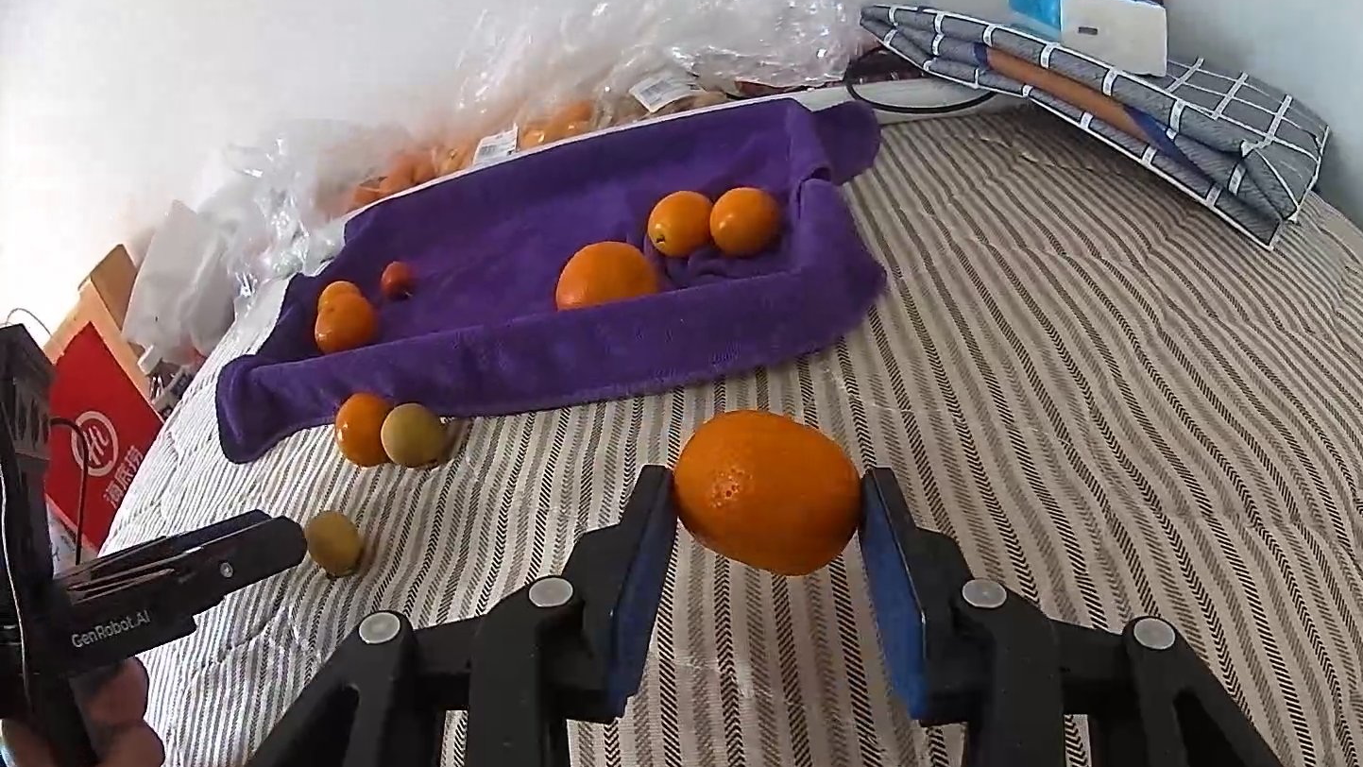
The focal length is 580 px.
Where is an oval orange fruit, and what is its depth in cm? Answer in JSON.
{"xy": [601, 274], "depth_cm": 22.1}
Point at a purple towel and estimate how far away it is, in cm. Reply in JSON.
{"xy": [480, 342], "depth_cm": 20.9}
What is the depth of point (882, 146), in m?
0.360
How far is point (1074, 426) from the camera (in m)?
0.171
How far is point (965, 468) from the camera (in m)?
0.169
